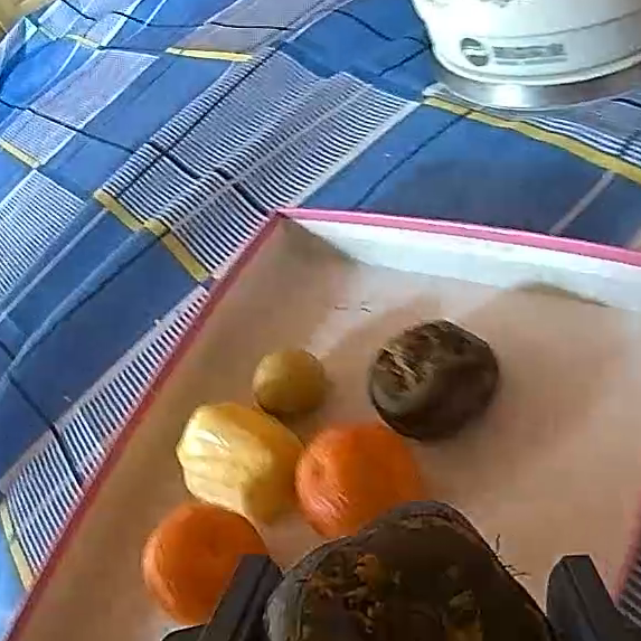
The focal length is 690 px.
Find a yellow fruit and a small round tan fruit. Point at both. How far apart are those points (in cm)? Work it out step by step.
Yellow fruit: at (238, 455), depth ≈ 22.7 cm
Small round tan fruit: at (289, 379), depth ≈ 24.7 cm
Gap across the image ≈ 2.9 cm
Depth gap = 24.7 - 22.7 = 2.0 cm
Straight-line distance = sqrt(gap across the image^2 + depth gap^2) = sqrt(2.9^2 + 2.0^2) = 3.5 cm
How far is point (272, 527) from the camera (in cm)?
23.5
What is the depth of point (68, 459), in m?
0.291
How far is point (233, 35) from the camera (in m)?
0.511
